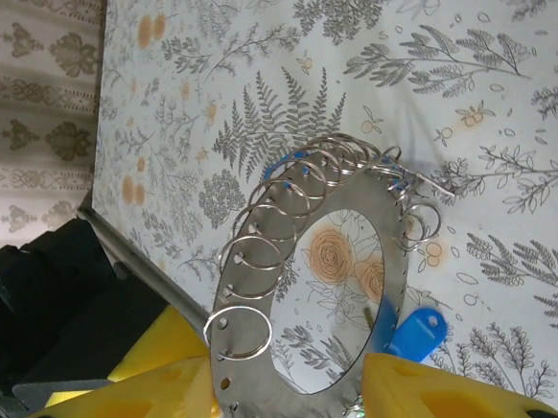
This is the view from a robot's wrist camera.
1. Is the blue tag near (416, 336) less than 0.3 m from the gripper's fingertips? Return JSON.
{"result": true}
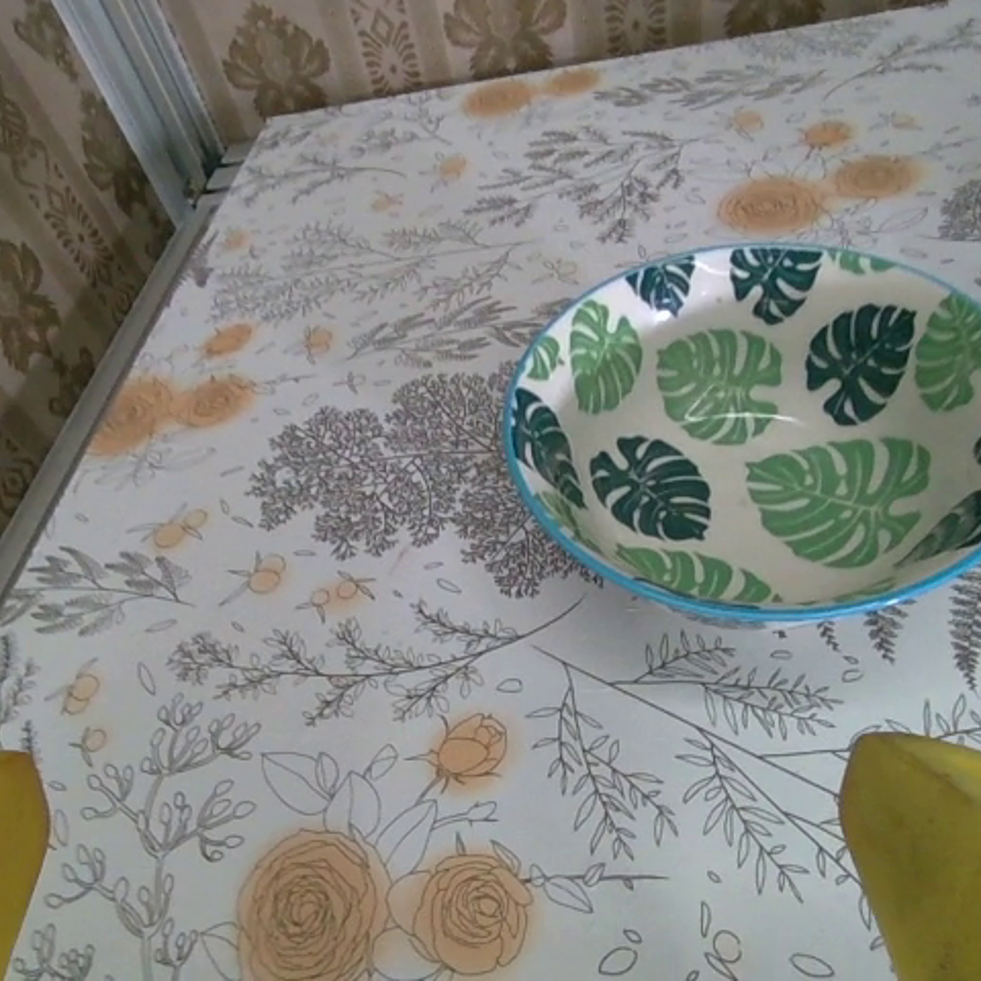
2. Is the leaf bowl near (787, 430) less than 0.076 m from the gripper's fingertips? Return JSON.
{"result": false}
